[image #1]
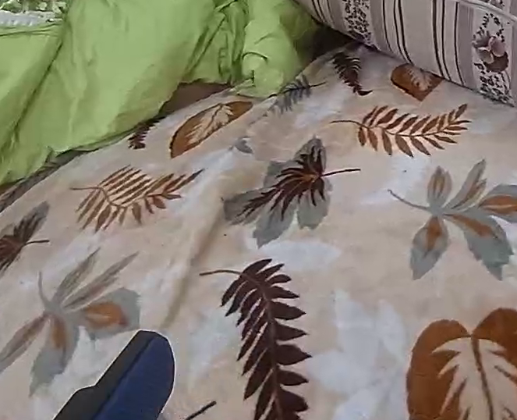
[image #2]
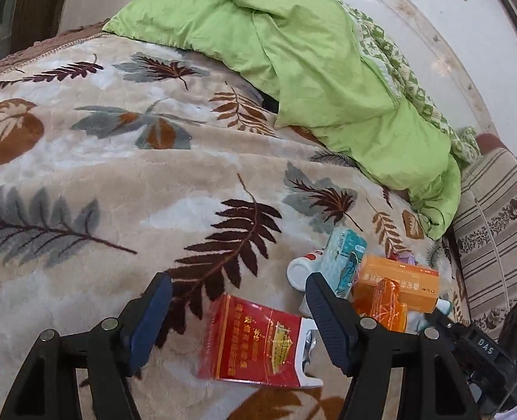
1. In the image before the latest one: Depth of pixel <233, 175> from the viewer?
The depth is 20.1 inches.
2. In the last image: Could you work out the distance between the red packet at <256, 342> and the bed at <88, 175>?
About 6.7 inches.
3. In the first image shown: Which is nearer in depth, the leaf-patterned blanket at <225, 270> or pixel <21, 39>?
Pretty sure it's the leaf-patterned blanket at <225, 270>.
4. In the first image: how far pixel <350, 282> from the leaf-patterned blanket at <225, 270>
Somewhere around 4.4 inches.
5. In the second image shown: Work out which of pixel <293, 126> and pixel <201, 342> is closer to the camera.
Looks like pixel <201, 342>.
